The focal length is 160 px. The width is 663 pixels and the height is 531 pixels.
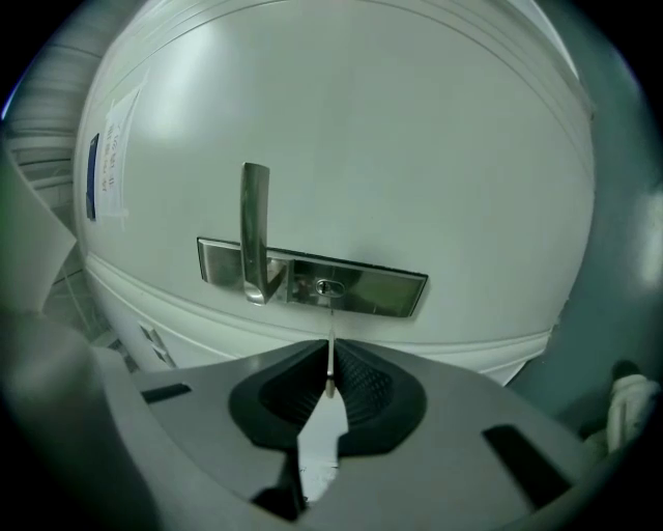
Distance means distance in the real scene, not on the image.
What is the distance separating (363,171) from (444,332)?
0.276 meters

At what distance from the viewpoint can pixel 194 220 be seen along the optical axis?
16.8 centimetres

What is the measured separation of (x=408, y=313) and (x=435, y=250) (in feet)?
0.305

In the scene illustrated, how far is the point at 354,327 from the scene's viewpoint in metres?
0.218

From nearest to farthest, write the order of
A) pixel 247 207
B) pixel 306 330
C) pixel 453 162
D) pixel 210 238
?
1. pixel 247 207
2. pixel 453 162
3. pixel 210 238
4. pixel 306 330

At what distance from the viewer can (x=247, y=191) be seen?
0.343 feet

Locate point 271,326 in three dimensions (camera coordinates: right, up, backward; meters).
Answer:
(-0.095, -0.098, -0.226)

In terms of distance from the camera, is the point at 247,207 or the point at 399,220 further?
the point at 399,220

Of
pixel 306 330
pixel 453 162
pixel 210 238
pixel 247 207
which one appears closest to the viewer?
pixel 247 207

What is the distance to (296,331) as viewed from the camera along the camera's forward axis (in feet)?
0.745

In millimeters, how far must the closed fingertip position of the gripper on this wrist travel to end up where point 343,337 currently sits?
136

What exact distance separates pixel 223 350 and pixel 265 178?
0.297 meters

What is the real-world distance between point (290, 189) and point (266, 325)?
0.198 meters

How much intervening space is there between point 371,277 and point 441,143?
176mm

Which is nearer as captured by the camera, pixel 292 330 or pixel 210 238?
pixel 210 238

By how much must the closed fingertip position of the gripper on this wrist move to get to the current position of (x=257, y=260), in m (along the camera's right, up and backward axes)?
(-0.060, 0.055, -0.025)

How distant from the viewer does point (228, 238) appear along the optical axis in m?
0.175

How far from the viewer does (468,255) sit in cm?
17.2

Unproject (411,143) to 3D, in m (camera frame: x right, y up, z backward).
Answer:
(0.084, 0.127, -0.131)

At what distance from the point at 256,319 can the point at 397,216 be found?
24.2 centimetres

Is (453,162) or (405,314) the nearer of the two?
(453,162)

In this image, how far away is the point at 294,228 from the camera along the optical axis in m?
0.169

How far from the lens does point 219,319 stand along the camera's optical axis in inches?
8.92

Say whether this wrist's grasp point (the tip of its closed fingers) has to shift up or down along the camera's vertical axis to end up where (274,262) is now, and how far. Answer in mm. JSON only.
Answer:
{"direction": "up", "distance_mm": 54}

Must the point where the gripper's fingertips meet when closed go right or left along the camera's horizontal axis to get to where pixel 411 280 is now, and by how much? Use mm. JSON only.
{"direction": "right", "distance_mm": 105}

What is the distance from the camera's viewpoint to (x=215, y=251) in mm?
172

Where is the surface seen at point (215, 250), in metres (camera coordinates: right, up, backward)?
(-0.148, 0.016, -0.171)
